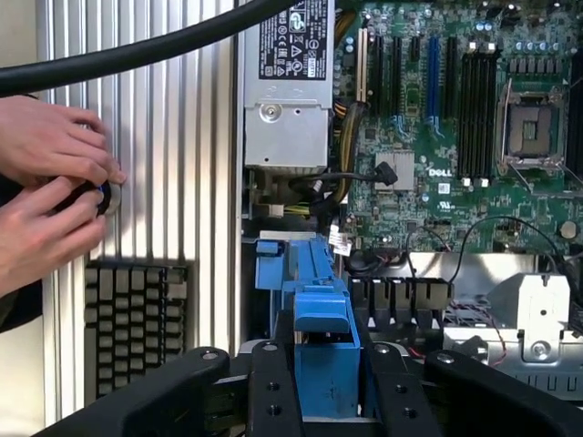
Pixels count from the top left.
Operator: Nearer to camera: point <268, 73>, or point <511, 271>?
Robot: Point <268, 73>
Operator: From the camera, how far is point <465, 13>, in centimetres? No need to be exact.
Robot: Roughly 41 cm
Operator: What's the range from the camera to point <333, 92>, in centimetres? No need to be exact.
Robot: Roughly 41 cm
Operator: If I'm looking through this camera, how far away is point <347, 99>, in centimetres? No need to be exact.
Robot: Roughly 41 cm
